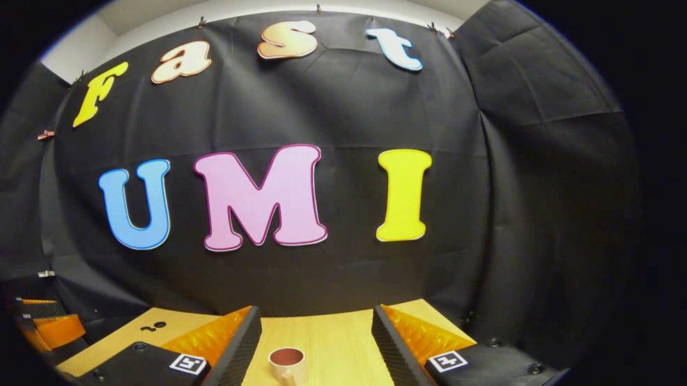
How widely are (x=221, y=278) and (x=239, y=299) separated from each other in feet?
0.349

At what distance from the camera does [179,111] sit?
0.496 meters

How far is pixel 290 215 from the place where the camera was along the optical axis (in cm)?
58.1

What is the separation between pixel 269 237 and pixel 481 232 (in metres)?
0.770

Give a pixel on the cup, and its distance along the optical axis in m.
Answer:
[288,366], 0.280 m

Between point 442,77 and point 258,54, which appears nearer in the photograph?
point 258,54

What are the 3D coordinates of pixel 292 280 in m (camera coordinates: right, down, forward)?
(-0.145, 0.293, 0.603)

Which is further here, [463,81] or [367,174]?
[463,81]

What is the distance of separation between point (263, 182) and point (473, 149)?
74.3 cm

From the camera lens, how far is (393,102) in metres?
0.655

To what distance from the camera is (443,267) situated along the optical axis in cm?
70.5

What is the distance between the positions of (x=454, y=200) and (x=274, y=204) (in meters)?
0.584

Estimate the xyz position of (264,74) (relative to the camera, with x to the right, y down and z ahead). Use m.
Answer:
(-0.222, -0.419, 0.563)

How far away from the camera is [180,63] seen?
484mm

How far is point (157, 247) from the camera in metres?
0.494

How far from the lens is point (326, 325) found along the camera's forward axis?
1.884ft

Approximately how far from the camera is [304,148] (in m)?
0.588

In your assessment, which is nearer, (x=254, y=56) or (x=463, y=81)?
(x=254, y=56)
